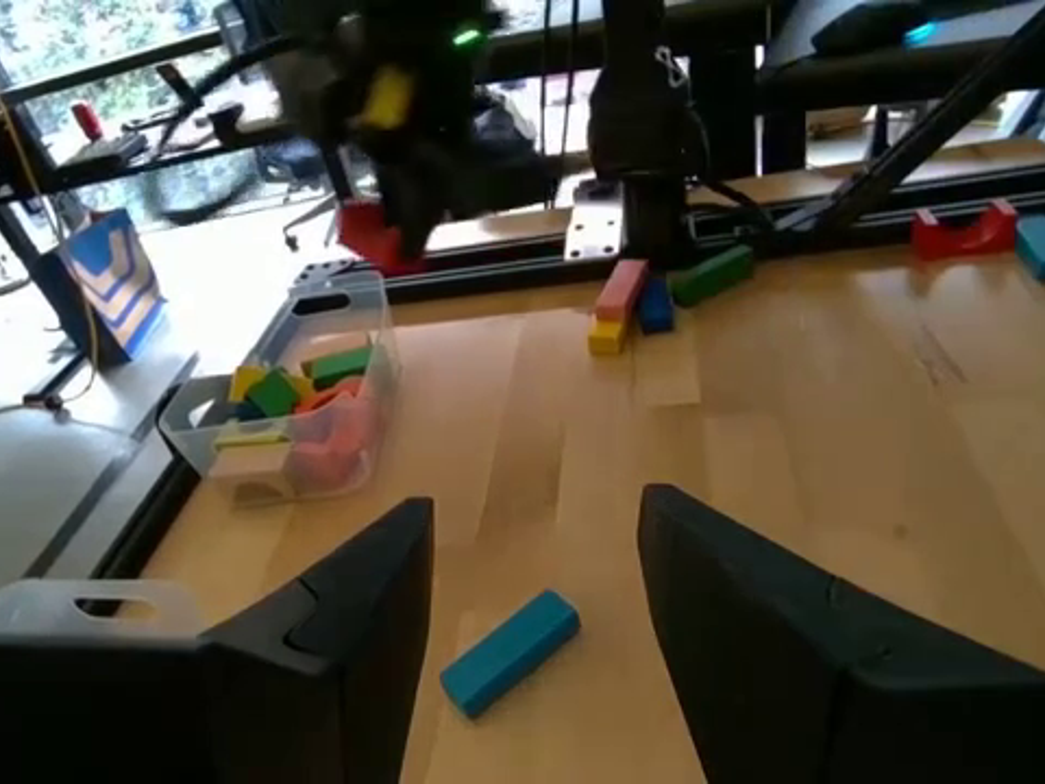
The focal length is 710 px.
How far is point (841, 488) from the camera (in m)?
0.40
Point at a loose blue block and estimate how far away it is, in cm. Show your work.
Location: (510, 650)
Endpoints: (452, 700), (570, 603)
Size in pixels = √((570 − 452)² + (700 − 603)²) = 153 px
Actual size ≈ 7.7 cm
Depth = focal length × actual size / size in pixels = 710 × 7.7 / 153 = 35.7 cm
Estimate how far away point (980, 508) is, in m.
0.37
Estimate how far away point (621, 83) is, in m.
0.55
